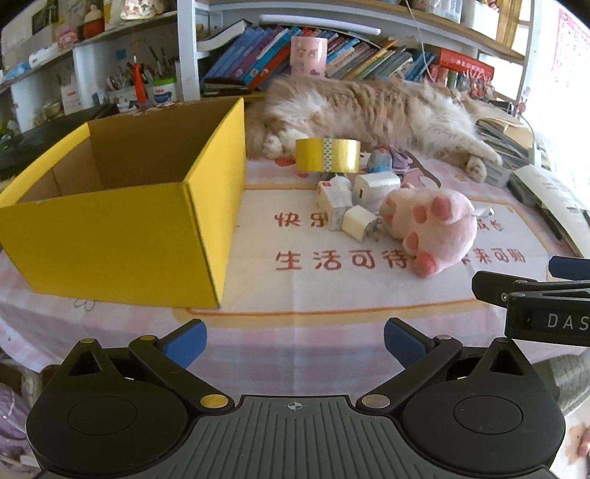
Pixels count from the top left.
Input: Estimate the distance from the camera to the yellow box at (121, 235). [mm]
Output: 151 mm.
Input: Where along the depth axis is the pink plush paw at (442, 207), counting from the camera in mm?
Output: 211 mm.
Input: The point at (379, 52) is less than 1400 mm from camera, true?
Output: Yes.
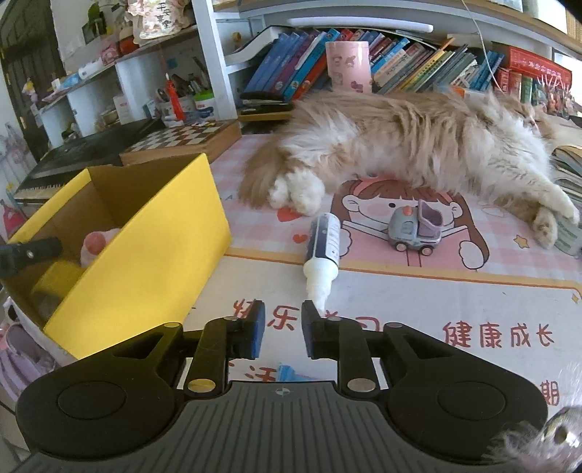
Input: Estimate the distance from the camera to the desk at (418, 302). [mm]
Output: 222 mm.
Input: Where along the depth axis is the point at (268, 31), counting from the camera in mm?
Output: 452 mm.
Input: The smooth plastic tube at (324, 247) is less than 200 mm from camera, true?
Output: No.
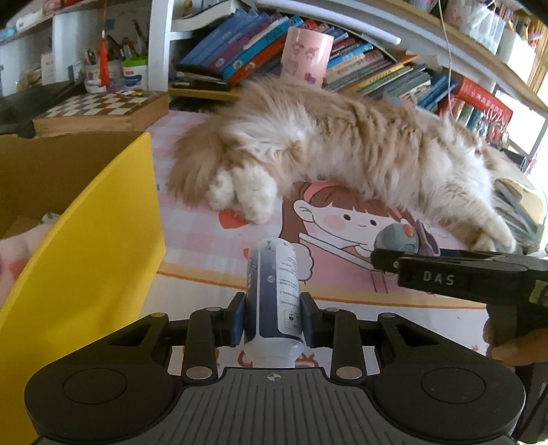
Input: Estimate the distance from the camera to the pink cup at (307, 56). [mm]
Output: 367 mm.
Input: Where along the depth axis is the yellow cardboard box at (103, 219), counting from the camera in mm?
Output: 108 mm.
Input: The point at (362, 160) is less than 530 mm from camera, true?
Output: Yes.
